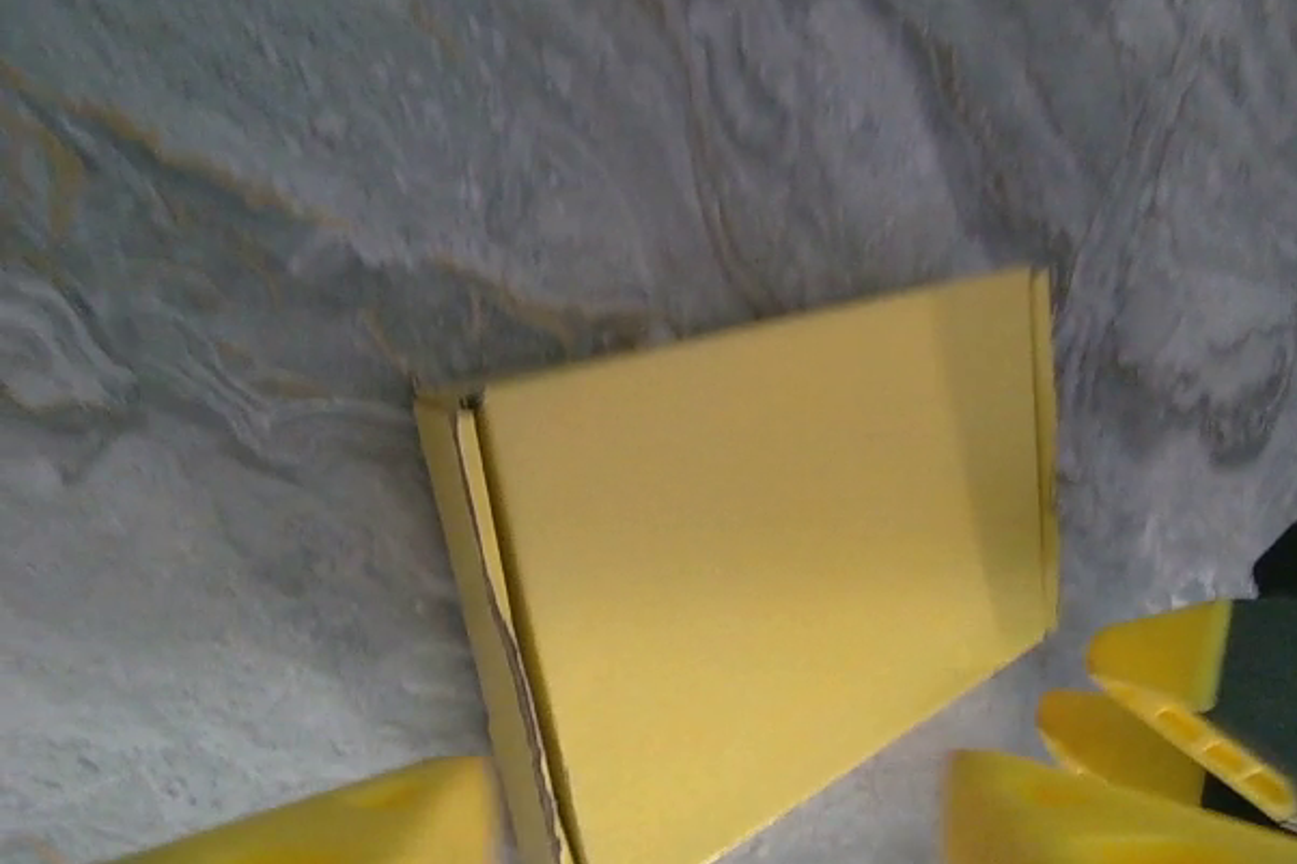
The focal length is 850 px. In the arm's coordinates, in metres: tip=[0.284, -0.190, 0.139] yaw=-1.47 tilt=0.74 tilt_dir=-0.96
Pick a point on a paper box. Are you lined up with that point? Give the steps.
Paper box: at (755, 589)
Where the gripper would land if lowered straight down: (371, 590)
Error right in the picture ≈ 0.085 m
Error up in the picture ≈ -0.006 m
Picture right, in the arm's axes = (cos(yaw), sin(yaw)) = (cos(-1.47), sin(-1.47)) = (0.101, -0.995)
Picture up, in the arm's axes = (-sin(yaw), cos(yaw)) = (0.995, 0.101)
Move = error right × picture right + error up × picture up = 0.085 × (0.101, -0.995) + (-0.006) × (0.995, 0.101) = (0.003, -0.085) m
Goal = tip + move = (0.284, -0.190) + (0.003, -0.085) = (0.287, -0.275) m
Length of the move = √(0.003² + (-0.085)²) = 0.085 m
Lined up (within 0.02 m)? 0.085 ≥ 0.02, so no
